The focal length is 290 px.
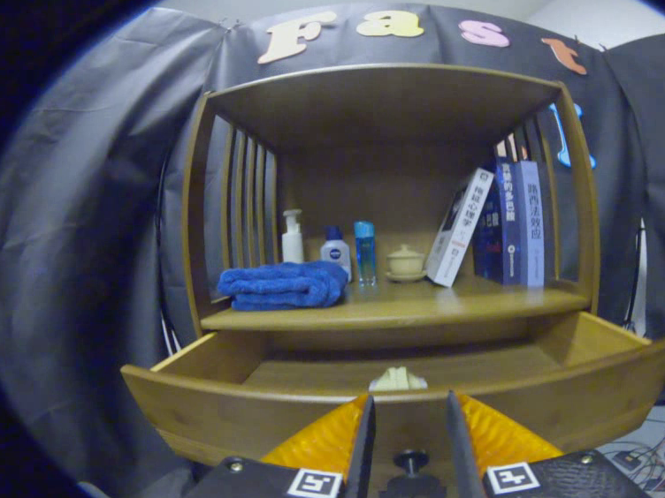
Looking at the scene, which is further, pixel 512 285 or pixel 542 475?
pixel 512 285

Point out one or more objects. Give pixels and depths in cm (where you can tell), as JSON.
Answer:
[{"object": "folded blue towel", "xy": [284, 285], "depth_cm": 38.4}, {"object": "pulled-out wooden drawer", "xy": [401, 397]}, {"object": "small dark knob", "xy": [411, 462]}]

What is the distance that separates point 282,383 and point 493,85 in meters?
0.607

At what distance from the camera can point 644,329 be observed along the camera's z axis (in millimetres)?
574

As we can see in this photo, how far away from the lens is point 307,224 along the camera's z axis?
0.696 metres

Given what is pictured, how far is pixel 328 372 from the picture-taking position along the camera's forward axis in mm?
399

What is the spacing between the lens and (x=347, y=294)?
480 millimetres

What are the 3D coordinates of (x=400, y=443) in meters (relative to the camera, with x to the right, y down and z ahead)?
(0.035, 0.144, 0.143)

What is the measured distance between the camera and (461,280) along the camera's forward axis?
20.91 inches

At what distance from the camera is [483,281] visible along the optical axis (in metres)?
0.494

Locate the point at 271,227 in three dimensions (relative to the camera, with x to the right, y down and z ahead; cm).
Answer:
(-14.5, -6.0, 66.7)

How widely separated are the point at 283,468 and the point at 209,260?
787 millimetres

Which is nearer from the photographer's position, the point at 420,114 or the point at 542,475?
the point at 542,475

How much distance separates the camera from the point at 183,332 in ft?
2.457

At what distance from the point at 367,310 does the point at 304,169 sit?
0.488 m

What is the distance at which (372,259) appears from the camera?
0.581 metres

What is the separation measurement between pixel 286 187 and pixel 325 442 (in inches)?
26.89

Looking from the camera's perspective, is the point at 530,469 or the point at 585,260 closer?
the point at 530,469
